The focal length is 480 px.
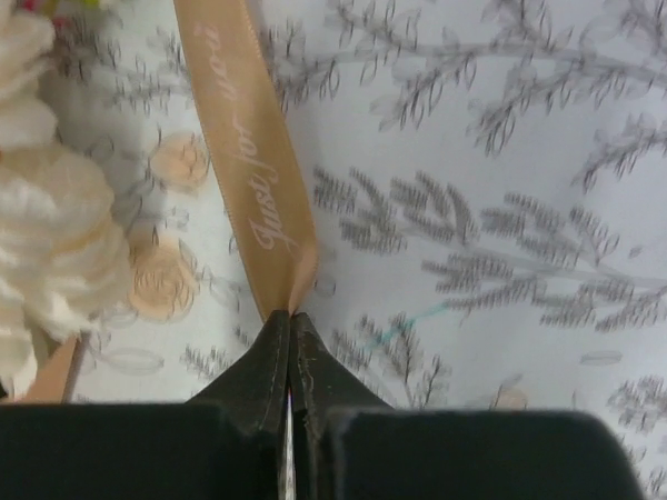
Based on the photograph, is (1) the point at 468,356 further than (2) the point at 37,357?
Yes

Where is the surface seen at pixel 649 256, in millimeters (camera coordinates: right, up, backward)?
(87, -2, -140)

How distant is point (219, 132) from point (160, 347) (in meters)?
0.07

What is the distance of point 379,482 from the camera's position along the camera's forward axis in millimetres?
30

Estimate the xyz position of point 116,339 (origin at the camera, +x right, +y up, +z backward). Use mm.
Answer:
(-73, -30, -156)

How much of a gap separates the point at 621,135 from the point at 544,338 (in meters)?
0.06

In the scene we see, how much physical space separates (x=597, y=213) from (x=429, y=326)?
0.181 ft

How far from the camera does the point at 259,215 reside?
13.1 cm

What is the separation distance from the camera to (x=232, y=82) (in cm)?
12.5

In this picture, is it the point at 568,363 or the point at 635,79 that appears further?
the point at 568,363

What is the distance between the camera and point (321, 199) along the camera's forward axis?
139 millimetres

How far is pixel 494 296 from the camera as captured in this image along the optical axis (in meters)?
0.14

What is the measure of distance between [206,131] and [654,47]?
115mm

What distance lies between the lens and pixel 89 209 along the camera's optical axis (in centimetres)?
11.4

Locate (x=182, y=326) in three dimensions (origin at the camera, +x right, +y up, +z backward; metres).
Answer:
(-0.049, -0.025, -0.153)

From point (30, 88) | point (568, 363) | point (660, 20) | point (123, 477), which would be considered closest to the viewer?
point (123, 477)

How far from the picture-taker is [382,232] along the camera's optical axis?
14.1cm

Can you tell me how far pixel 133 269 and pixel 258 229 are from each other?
4.8 cm

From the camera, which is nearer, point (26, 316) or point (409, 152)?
point (26, 316)

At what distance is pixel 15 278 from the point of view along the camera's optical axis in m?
0.10

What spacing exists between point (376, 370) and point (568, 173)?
0.259 feet

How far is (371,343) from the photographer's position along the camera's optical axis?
0.494 feet

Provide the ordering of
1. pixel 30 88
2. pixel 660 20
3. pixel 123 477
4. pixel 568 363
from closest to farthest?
pixel 123 477
pixel 30 88
pixel 660 20
pixel 568 363
